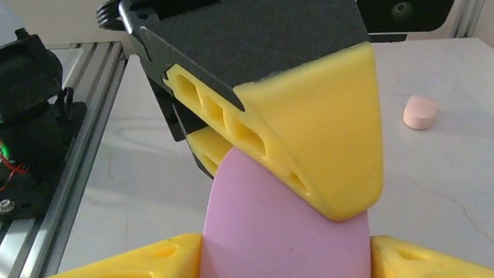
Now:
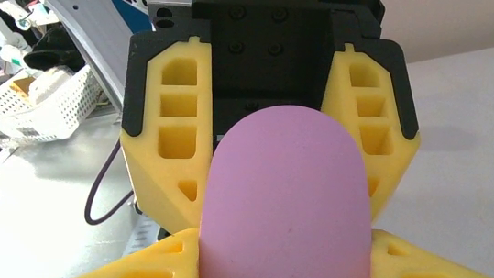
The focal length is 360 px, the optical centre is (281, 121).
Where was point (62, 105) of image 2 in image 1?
out of view
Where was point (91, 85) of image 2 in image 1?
out of view
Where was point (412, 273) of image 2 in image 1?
on the gripper
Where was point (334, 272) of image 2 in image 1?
moved
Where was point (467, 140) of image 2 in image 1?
hidden
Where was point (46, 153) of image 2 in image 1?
out of view
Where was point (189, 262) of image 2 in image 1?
on the gripper
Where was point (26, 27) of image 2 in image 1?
out of view
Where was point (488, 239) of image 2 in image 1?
hidden
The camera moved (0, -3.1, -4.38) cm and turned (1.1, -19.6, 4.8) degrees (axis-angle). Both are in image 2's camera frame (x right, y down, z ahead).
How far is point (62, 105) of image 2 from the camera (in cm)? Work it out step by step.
In image 1: out of view, so can't triangulate
Depth by eye ≈ 75.5 cm
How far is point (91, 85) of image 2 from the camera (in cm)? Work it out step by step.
In image 1: out of view, so can't triangulate
Depth by eye ≈ 82.5 cm
